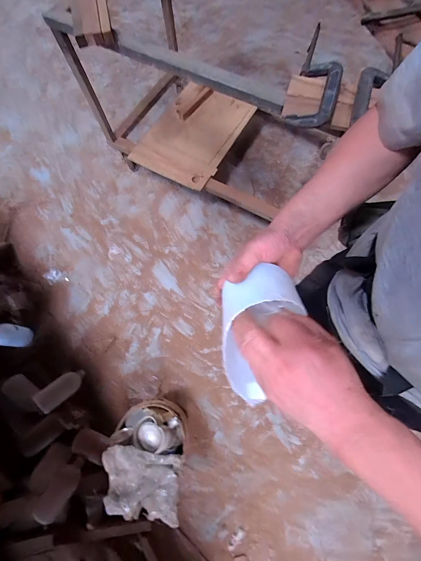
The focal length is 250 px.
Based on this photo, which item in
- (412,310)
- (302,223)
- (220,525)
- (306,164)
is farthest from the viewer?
(306,164)

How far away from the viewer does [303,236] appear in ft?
1.112

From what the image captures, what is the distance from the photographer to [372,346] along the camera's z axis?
314mm

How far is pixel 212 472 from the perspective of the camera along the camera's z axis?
1.048 m

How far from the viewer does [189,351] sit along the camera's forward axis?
1.216 metres

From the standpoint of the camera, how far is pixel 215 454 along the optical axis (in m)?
1.073

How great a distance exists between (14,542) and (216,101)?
2.183 metres

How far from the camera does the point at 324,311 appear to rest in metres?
0.500

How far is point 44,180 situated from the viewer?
1427mm

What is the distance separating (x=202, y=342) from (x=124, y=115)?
1.523m

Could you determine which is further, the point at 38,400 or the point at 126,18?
the point at 126,18

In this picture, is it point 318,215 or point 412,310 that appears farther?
point 318,215

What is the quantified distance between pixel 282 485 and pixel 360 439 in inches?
42.62

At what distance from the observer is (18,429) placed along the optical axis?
1.057 metres

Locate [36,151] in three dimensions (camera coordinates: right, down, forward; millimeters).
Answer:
(-1053, -783, 1526)

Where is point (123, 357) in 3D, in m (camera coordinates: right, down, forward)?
(-0.411, 0.365, 1.190)

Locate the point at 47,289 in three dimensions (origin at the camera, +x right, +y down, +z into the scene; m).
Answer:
(-0.833, 0.047, 1.291)

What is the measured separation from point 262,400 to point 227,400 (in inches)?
37.33

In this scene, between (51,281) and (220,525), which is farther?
(51,281)

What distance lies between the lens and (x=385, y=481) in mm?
201

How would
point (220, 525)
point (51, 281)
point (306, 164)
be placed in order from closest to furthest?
point (220, 525), point (51, 281), point (306, 164)

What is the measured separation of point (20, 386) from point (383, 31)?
1.867 meters

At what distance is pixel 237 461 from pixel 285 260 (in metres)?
1.069
